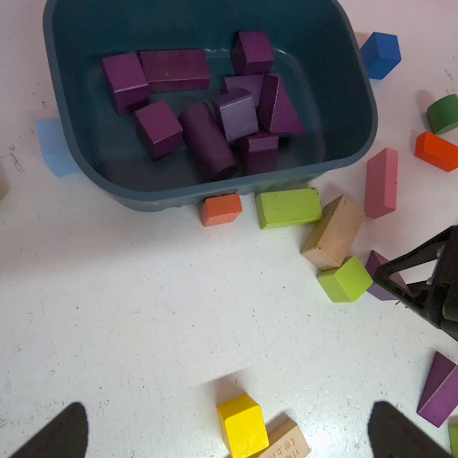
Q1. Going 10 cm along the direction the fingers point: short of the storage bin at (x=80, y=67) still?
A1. yep

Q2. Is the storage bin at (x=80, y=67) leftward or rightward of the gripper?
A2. left

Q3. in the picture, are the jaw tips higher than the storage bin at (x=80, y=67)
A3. nope

